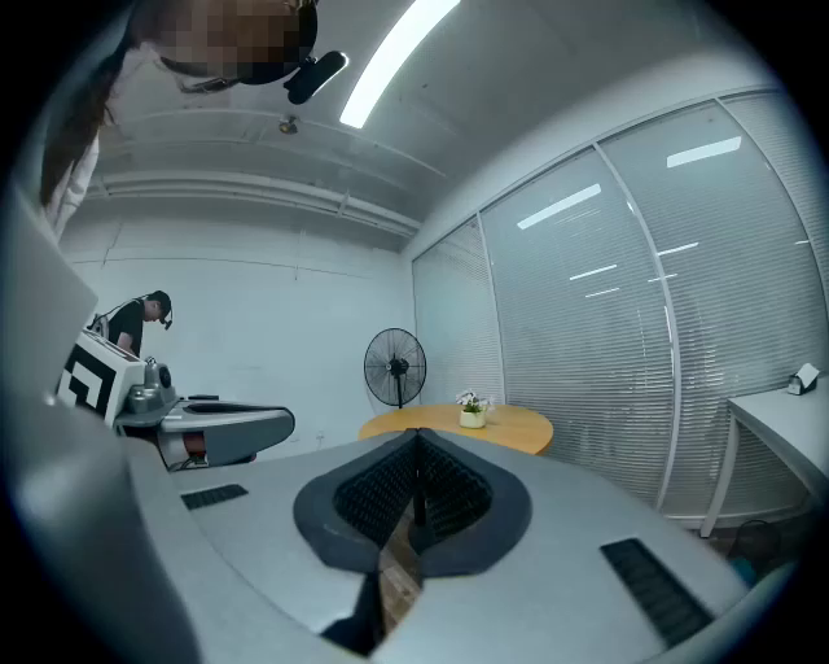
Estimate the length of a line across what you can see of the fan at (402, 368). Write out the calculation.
True span ≈ 62.3 cm
Opposite edges: (364, 368), (425, 368)
Apparent span = 425 - 364 = 61 px
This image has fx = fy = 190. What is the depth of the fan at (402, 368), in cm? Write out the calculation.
Depth = focal length * true span / apparent span = 190 * 62.3 / 61 = 194.0 cm
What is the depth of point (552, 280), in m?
1.106
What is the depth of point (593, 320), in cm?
89.8
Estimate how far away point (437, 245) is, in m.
2.060
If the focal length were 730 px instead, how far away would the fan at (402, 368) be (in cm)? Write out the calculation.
Depth = focal length * true span / apparent span = 730 * 62.3 / 61 = 745.6 cm
